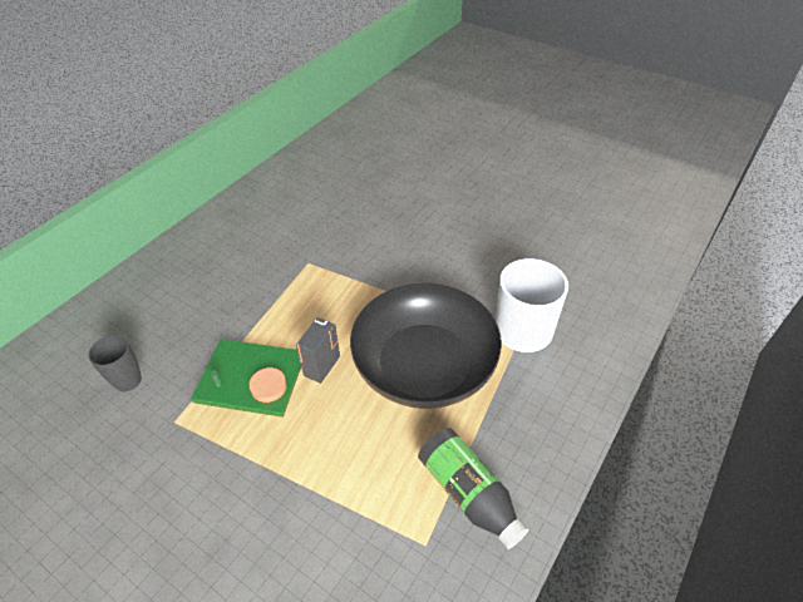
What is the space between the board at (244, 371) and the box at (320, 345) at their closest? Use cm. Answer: 0.7 centimetres
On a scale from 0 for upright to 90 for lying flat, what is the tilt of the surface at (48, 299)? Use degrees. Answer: 0 degrees
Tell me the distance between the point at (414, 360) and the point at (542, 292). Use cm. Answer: 20.5 centimetres
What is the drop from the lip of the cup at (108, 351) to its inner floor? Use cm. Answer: 6.6 centimetres
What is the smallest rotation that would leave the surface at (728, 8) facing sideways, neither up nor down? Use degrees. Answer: 0 degrees
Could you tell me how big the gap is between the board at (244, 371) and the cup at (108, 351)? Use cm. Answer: 8.0 centimetres
